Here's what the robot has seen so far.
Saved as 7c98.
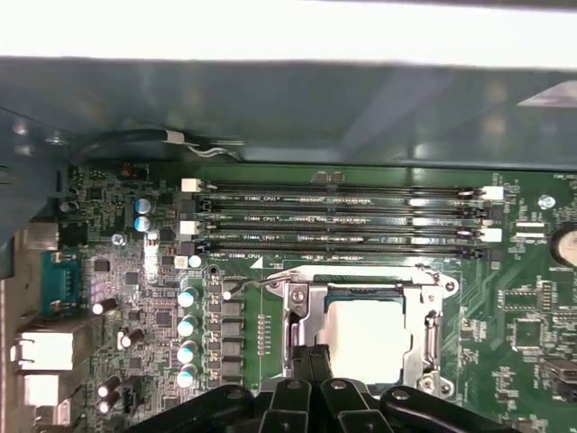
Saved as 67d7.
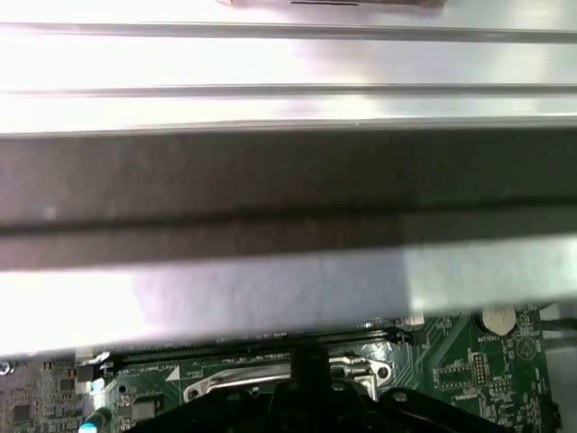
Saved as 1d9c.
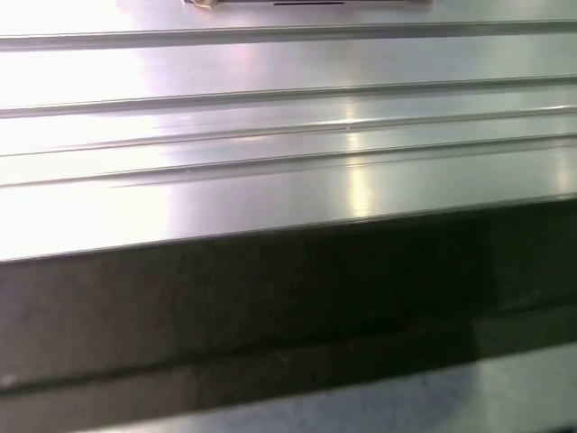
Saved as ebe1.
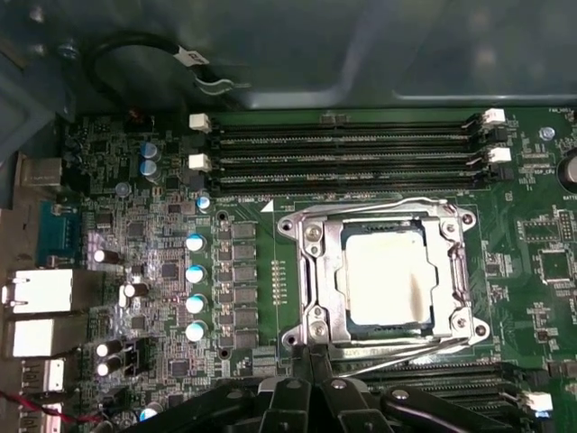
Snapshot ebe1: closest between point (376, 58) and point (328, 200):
point (376, 58)
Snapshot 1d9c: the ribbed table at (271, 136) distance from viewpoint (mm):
203
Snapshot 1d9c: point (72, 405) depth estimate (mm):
155
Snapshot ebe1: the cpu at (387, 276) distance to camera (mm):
173
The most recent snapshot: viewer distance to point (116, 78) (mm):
157
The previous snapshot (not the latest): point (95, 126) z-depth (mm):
191
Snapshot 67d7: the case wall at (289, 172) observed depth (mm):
32
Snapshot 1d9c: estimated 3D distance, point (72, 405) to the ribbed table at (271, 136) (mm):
162
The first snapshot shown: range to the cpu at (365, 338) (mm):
185
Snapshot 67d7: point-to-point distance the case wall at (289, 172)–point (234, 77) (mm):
201
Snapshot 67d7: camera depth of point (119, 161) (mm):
30
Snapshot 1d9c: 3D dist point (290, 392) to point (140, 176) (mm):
134
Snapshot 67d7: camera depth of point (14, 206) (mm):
29
